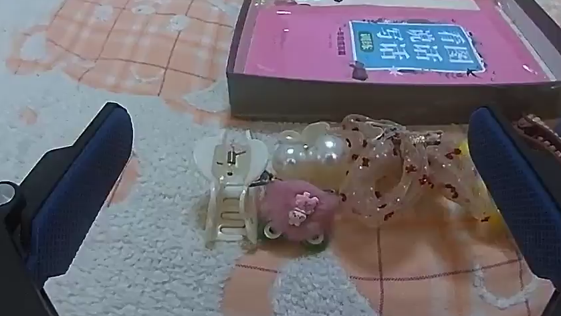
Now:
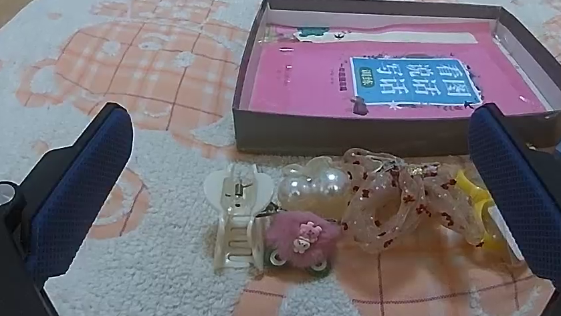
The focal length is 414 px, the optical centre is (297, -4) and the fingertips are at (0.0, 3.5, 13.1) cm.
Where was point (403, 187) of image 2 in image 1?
[405, 156]
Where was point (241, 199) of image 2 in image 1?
[234, 168]
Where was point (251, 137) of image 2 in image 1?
[245, 102]
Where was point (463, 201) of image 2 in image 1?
[468, 171]
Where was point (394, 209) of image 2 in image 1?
[395, 180]
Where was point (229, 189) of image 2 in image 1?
[221, 156]
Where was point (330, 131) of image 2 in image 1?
[328, 96]
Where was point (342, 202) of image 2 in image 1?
[340, 171]
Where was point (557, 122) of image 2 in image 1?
out of view
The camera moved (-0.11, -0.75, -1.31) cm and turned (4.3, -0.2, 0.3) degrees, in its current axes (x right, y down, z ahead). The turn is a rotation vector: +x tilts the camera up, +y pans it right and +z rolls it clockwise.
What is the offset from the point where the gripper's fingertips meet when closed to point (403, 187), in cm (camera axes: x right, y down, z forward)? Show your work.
Same point in image 1: (405, 156)
Lens distortion: too large to triangulate
Estimated depth ~ 19.6 cm
Right of the camera ~ 5.6 cm
Down from the camera ~ 10.0 cm
Offset = (right, down, depth) - fingertips = (5.6, 10.0, 19.6) - (0.0, 3.5, 13.1) = (5.6, 6.5, 6.5) cm
Between the fingers? no
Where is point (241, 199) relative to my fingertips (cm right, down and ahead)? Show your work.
Same point in image 1: (234, 168)
Lens distortion: too large to triangulate
Estimated depth ~ 20.7 cm
Right of the camera ~ -3.1 cm
Down from the camera ~ 11.2 cm
Offset = (right, down, depth) - fingertips = (-3.1, 11.2, 20.7) - (0.0, 3.5, 13.1) = (-3.1, 7.7, 7.6) cm
Between the fingers? no
